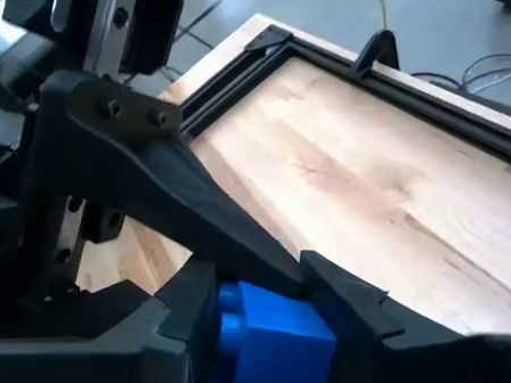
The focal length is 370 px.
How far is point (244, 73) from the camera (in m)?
0.593
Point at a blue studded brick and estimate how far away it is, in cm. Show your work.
Location: (269, 336)
Endpoints: (217, 342), (332, 355)
Apparent span = sqrt((332 - 217)**2 + (355 - 342)**2) = 116 px
Actual span ~ 2.4 cm
Depth = focal length * actual span / apparent span = 370 * 2.4 / 116 = 7.7 cm
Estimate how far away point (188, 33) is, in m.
2.577
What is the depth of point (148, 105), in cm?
12.0
